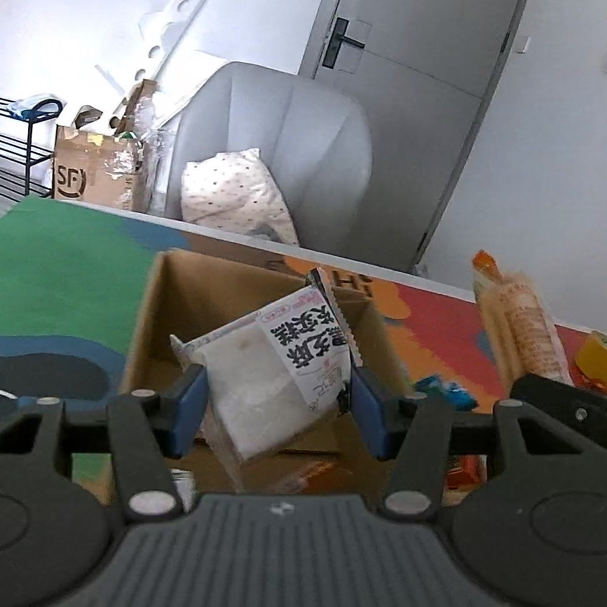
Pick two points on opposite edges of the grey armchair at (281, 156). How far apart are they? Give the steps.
Real span ≈ 45.1 cm
Opposite edges: (177, 133), (370, 176)
Apparent span = sqrt((370 - 177)^2 + (176 - 133)^2) = 198 px
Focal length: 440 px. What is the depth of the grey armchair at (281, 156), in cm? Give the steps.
Depth = focal length * real span / apparent span = 440 * 45.1 / 198 = 100.2 cm
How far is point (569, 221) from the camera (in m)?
1.104
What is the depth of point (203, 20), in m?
1.600
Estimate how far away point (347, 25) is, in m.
1.606
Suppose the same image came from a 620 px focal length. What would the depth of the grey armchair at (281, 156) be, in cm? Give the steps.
Depth = focal length * real span / apparent span = 620 * 45.1 / 198 = 141.2 cm
